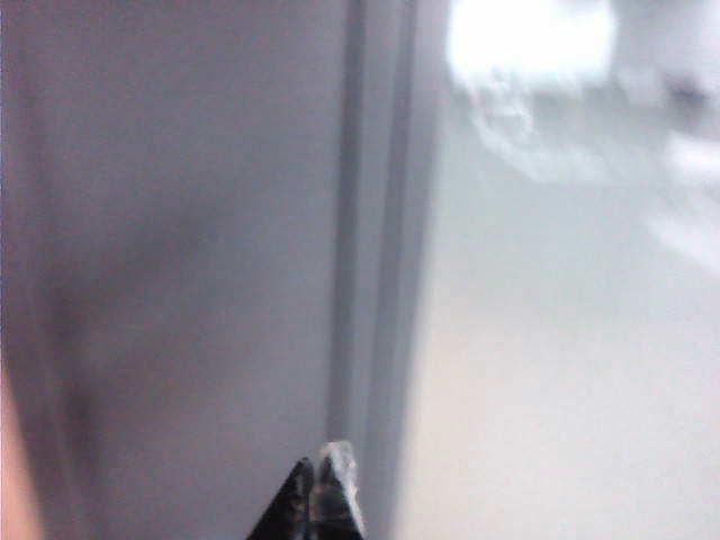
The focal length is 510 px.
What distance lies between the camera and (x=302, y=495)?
83mm

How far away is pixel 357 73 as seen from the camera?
305 millimetres

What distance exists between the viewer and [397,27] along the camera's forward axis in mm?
295

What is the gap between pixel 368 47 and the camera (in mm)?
300

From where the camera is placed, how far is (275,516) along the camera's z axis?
78mm

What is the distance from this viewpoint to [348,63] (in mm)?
303
